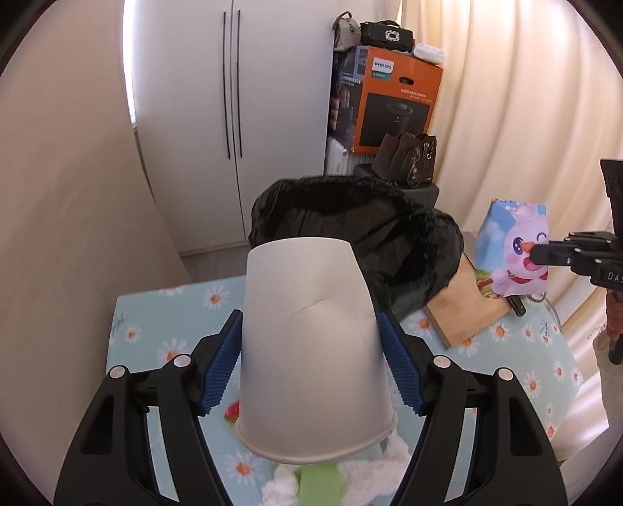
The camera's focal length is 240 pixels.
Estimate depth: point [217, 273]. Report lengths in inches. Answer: 54.9 in
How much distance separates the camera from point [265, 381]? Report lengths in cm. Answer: 8.0 cm
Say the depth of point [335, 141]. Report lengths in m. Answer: 1.189 m
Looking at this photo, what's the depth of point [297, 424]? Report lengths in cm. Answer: 7.1 cm
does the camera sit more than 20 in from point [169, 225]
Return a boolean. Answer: true
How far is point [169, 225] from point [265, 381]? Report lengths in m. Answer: 1.477 m
